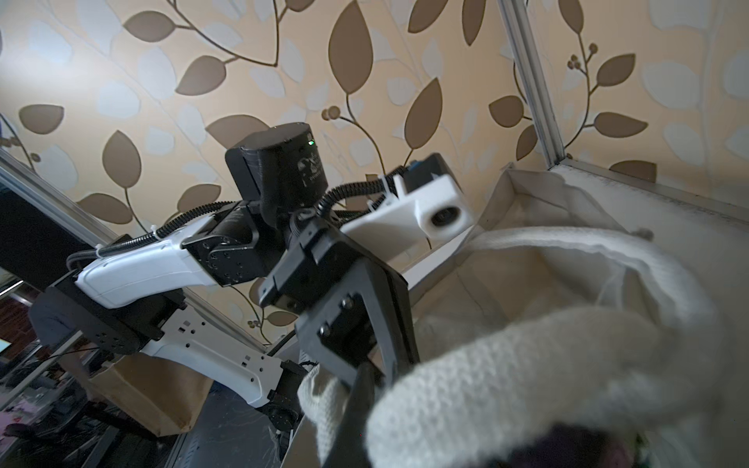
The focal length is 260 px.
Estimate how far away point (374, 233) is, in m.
0.19
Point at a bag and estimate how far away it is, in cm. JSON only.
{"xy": [154, 389], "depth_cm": 65.8}
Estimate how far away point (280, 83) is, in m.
0.56
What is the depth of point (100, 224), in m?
0.61
